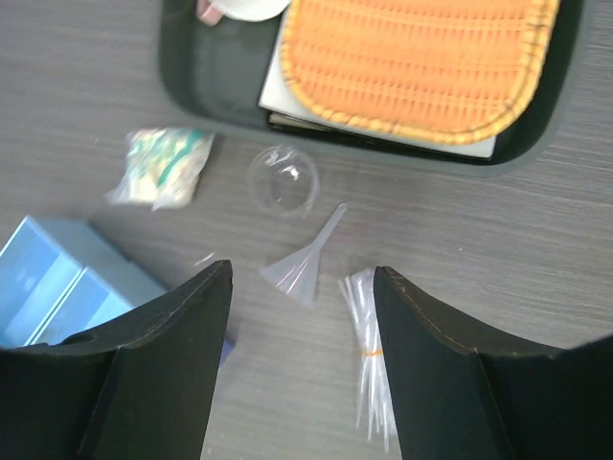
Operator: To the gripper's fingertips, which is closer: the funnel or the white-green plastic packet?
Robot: The funnel
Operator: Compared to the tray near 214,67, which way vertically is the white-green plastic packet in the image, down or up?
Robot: Down
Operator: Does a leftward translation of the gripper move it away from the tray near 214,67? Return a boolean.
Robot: False
